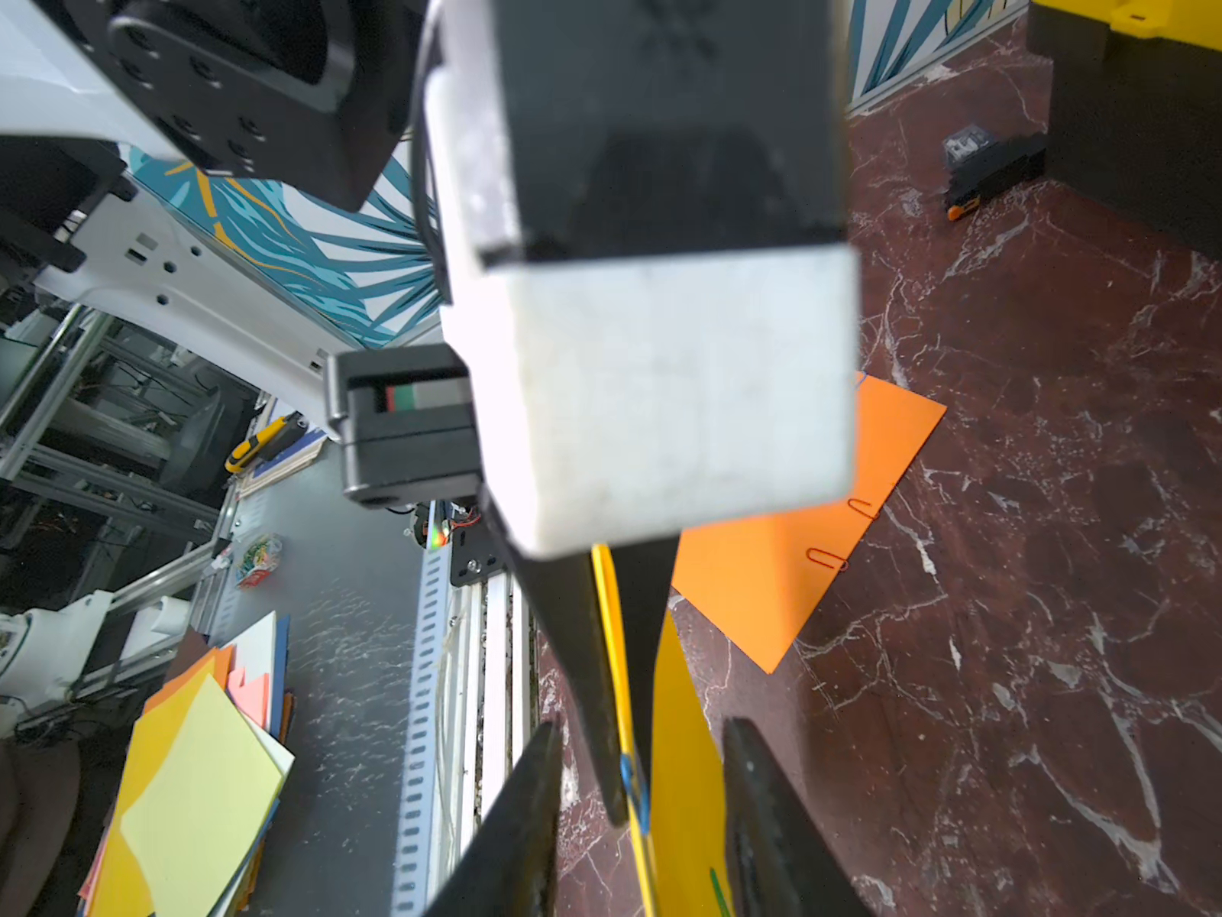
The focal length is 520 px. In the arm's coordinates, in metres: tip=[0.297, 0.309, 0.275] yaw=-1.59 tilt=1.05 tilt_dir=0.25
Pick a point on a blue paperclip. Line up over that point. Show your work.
Blue paperclip: pixel (632, 780)
Spot straight below the gripper: (828, 767)
Offset right in the picture ≈ -0.014 m
Offset up in the picture ≈ -0.005 m
Picture right, in the arm's axes = (cos(yaw), sin(yaw)) = (cos(-1.59), sin(-1.59)) = (-0.019, -1.000)
Picture up, in the arm's axes = (-sin(yaw), cos(yaw)) = (1.000, -0.019)
Move = offset right × picture right + offset up × picture up = -0.014 × (-0.019, -1.000) + (-0.005) × (1.000, -0.019) = (-0.005, 0.014) m
Target = tip + move = (0.297, 0.309) + (-0.005, 0.014) = (0.292, 0.323) m
Length of the move = √((-0.005)² + 0.014²) = 0.015 m
Already lined up (within 0.02 m)? 0.015 < 0.02, so yes
